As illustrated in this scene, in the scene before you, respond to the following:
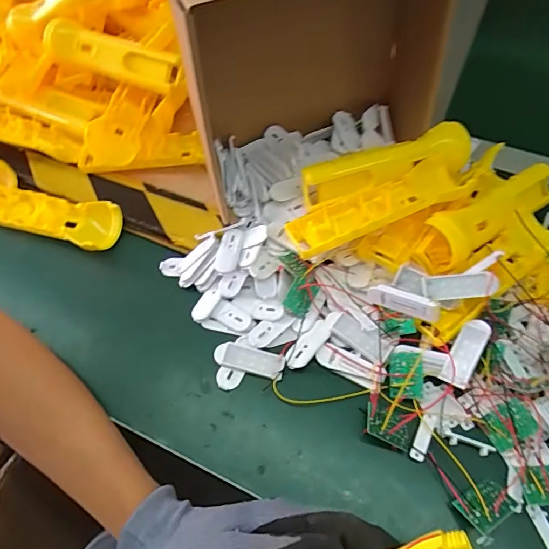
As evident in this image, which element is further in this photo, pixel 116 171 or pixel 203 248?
pixel 116 171

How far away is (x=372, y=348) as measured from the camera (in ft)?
1.158

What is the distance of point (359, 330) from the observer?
35.8 centimetres

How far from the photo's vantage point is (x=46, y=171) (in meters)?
0.471

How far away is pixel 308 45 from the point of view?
33.2 cm

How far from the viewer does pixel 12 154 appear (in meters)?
0.497

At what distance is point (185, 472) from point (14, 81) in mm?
435

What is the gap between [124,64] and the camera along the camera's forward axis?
1.506 feet

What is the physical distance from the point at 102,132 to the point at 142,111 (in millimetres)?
71

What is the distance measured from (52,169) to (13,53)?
15.1 centimetres

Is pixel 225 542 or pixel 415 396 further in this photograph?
pixel 415 396

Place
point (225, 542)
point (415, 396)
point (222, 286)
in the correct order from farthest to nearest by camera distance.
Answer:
point (222, 286)
point (415, 396)
point (225, 542)

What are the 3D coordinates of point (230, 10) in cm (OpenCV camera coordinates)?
(-2.8, -16.6, 27.0)

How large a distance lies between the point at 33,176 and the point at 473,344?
0.472 meters

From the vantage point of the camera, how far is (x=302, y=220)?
0.373m

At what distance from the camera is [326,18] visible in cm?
30.6

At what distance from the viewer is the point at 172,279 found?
40.5cm

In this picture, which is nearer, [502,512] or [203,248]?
[502,512]

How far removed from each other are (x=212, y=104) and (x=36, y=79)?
23.1 cm

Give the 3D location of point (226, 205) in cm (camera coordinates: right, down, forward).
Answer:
(-4.5, -6.6, 40.9)

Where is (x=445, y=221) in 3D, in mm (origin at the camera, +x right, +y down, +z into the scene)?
(145, -45, 363)

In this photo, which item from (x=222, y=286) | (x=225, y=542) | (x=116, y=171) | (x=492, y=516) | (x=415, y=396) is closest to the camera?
(x=225, y=542)

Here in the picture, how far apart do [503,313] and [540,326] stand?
0.111 ft
